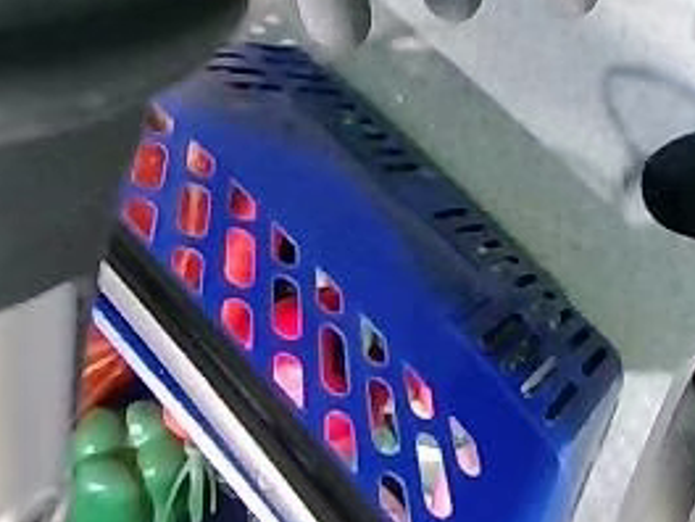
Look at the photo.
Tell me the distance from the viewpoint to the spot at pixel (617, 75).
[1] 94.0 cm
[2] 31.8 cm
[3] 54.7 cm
[3] 54.7 cm

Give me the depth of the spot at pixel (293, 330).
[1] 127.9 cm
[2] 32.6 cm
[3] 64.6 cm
[2] 32.6 cm

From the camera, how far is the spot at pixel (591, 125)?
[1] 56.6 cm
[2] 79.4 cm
[1] 56.6 cm

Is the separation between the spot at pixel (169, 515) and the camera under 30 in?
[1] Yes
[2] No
[1] Yes

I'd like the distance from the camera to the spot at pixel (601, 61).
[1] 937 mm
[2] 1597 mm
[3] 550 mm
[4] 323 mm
[3] 550 mm

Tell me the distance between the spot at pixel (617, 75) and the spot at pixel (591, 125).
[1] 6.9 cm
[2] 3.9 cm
[2] 3.9 cm

